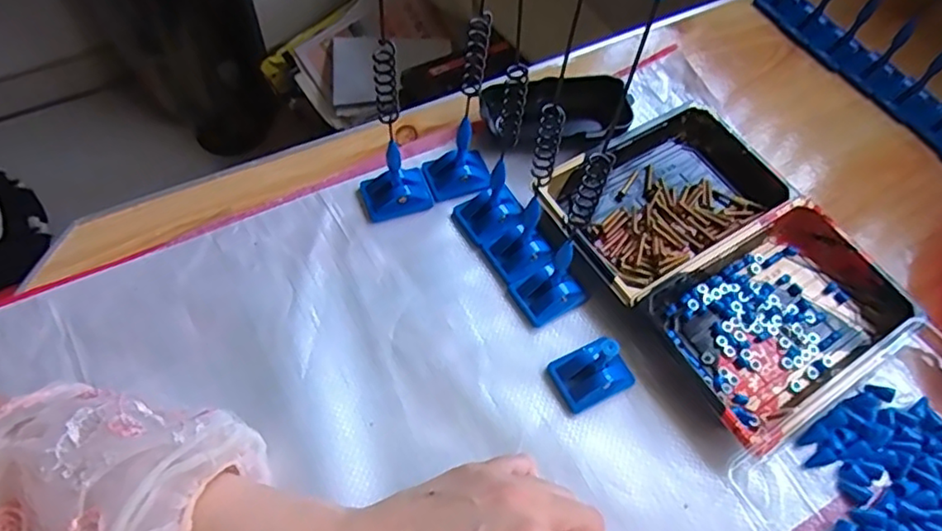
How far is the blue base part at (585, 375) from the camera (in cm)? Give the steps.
Endpoints: (558, 392), (623, 360)
Real size ≈ 4.2 cm
Size in the image = √((623 − 558)² + (392 − 360)²) = 72 px
Focal length ≈ 620 px
Depth = focal length × real size / size in the image = 620 × 4.2 / 72 = 36.2 cm
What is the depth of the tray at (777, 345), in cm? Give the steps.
Endpoints: (717, 412), (888, 275)
Real size ≈ 13.8 cm
Size in the image = √((888 − 717)² + (412 − 275)²) = 219 px
Depth = focal length × real size / size in the image = 620 × 13.8 / 219 = 39.1 cm
